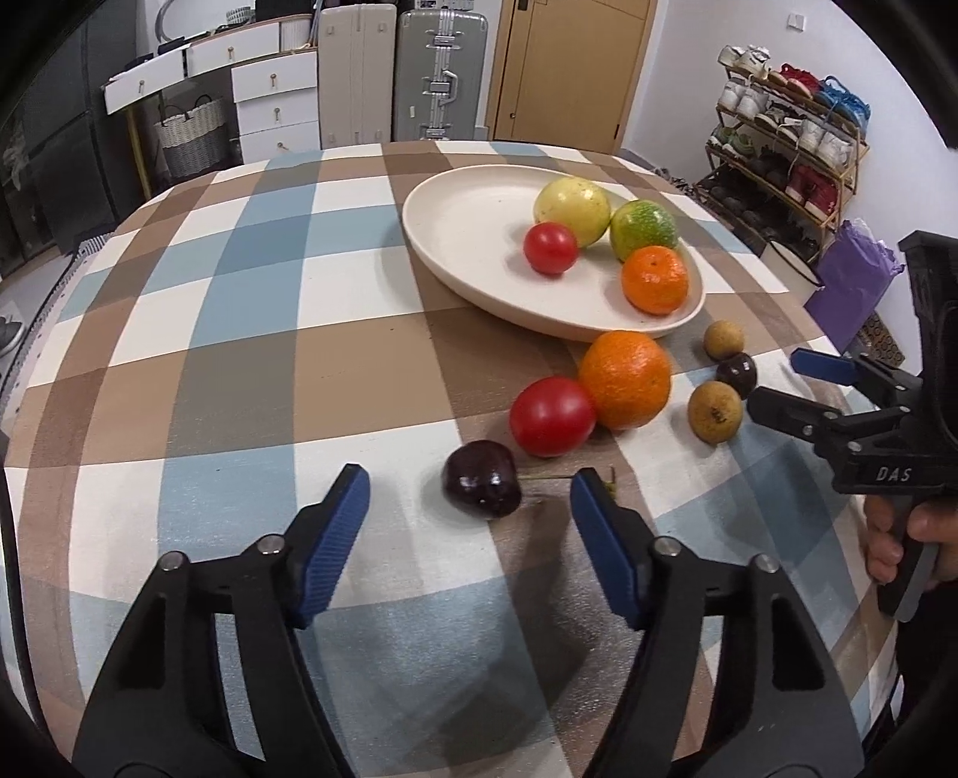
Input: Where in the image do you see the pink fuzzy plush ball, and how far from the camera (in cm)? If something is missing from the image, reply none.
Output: none
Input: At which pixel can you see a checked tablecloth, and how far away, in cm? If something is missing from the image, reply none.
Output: column 252, row 371, 16.7 centimetres
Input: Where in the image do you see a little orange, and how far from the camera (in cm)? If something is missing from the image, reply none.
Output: column 654, row 280, 20.3 centimetres
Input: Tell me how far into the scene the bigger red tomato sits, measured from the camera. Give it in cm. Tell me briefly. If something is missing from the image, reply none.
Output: 14.0 centimetres or so.
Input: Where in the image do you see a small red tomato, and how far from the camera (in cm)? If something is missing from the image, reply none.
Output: column 549, row 247, 21.6 centimetres
